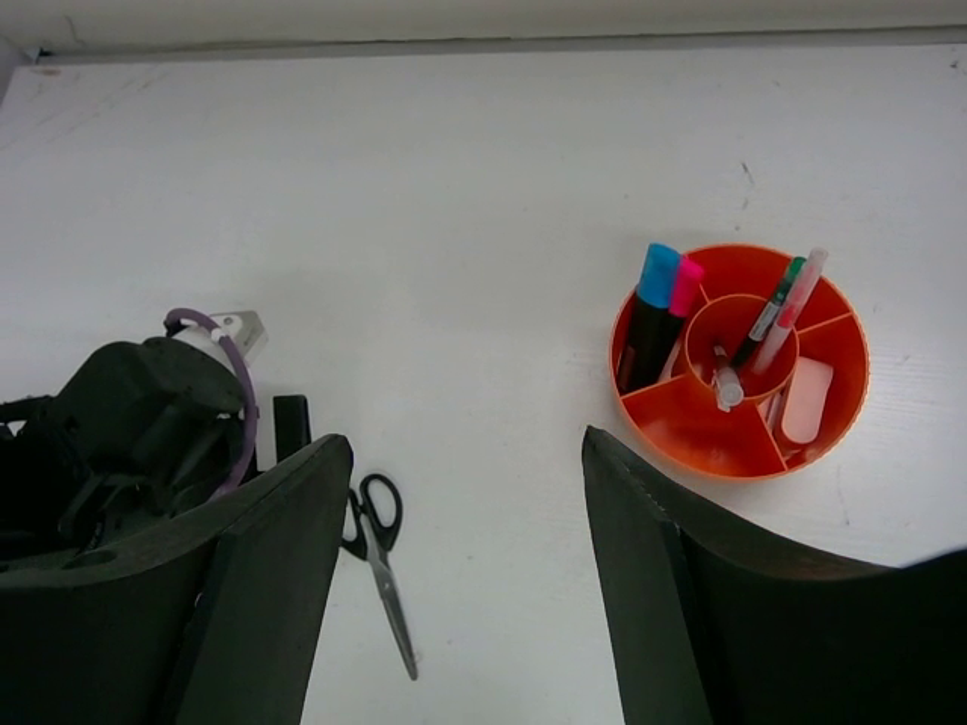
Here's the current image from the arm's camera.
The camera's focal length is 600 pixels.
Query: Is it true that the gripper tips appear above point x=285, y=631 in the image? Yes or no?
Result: Yes.
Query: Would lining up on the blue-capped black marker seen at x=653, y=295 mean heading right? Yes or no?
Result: Yes.
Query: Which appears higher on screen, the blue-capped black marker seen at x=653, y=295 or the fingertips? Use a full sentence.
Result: The blue-capped black marker seen at x=653, y=295 is higher in the image.
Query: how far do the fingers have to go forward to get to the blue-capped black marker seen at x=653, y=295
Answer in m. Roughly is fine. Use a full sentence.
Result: Ignoring sideways offset, the blue-capped black marker seen at x=653, y=295 is ahead of the fingertips along the gripper's pointing direction by 0.19 metres.
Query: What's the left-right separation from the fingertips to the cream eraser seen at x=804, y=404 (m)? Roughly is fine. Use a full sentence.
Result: With respect to the gripper tips, the lateral displacement of the cream eraser seen at x=804, y=404 is 0.20 metres to the right.
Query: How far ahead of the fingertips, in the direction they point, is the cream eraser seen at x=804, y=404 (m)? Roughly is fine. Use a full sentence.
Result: The axial distance from the jaws to the cream eraser seen at x=804, y=404 is 0.13 metres.
